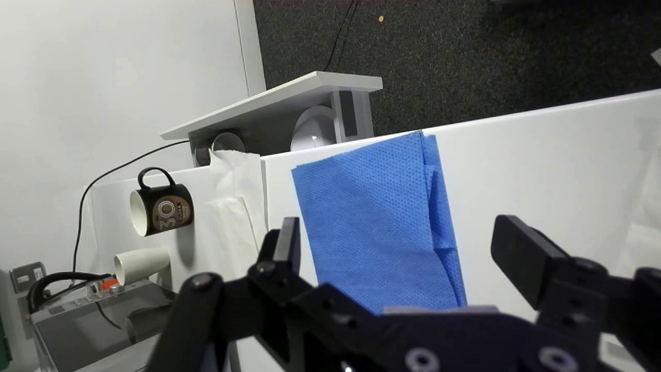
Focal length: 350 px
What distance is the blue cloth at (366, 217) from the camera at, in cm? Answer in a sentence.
The distance from the camera to the blue cloth at (366, 217) is 37.8 cm.
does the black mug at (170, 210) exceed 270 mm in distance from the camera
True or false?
True.
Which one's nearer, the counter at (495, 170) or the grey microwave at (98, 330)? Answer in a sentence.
Comparing the counter at (495, 170) and the grey microwave at (98, 330), the smaller distance from the camera belongs to the counter.
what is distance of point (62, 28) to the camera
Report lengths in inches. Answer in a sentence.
From the viewpoint of this photo, point (62, 28) is 50.8 in away.
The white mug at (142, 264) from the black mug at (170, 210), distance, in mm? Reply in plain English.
Straight-line distance, the white mug at (142, 264) to the black mug at (170, 210): 201 mm.
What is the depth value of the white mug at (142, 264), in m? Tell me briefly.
The depth of the white mug at (142, 264) is 0.773 m.
